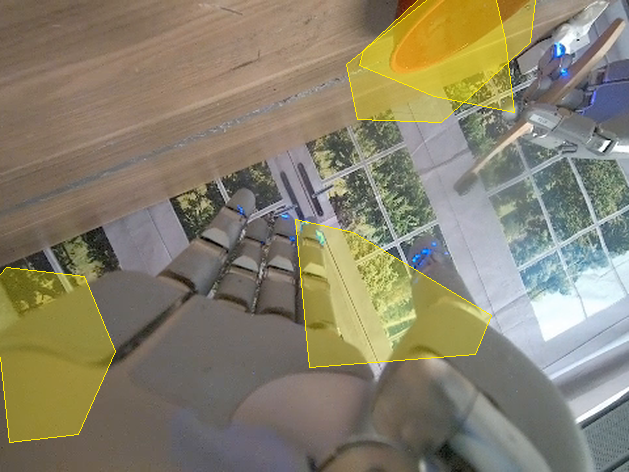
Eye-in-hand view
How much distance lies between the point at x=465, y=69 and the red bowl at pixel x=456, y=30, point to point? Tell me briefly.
Around 0.402 metres, point to point.
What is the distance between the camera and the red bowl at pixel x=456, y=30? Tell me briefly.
It's 0.351 metres away.
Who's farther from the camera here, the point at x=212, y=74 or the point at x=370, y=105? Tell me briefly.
The point at x=370, y=105 sits farther back.
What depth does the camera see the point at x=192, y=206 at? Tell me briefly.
Looks like 0.679 metres.
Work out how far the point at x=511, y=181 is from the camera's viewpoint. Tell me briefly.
Somewhere near 0.750 metres.
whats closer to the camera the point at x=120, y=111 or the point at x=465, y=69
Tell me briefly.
The point at x=120, y=111 is closest.
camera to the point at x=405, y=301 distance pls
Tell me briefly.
Its depth is about 0.721 metres.
